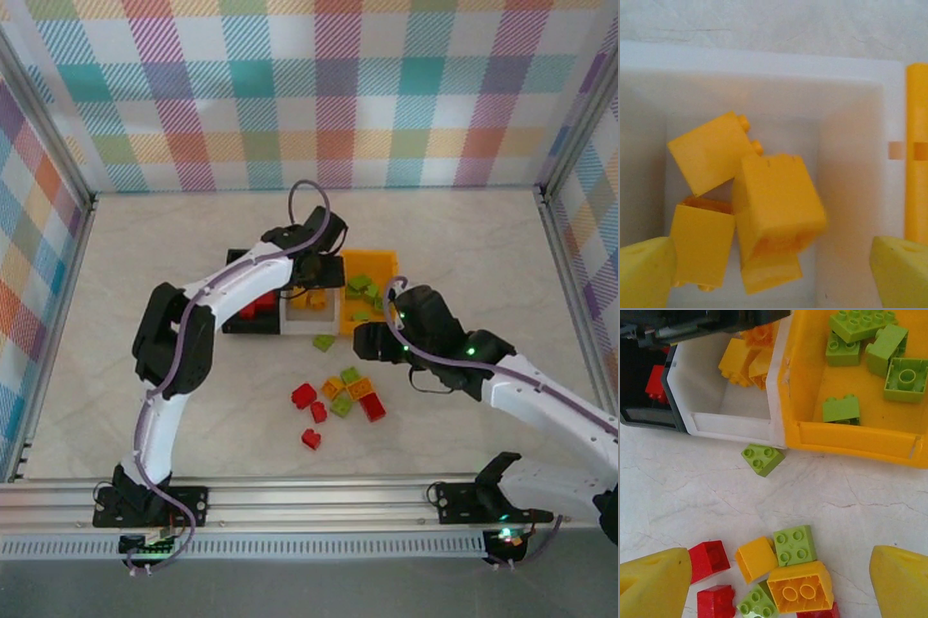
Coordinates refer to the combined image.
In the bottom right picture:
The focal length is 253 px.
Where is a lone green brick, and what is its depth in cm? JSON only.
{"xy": [762, 459], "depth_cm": 25.6}
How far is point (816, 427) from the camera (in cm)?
21.2
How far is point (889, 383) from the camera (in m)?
0.225
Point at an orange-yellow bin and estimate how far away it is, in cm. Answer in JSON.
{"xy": [855, 438], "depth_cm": 20.2}
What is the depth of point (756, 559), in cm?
23.2
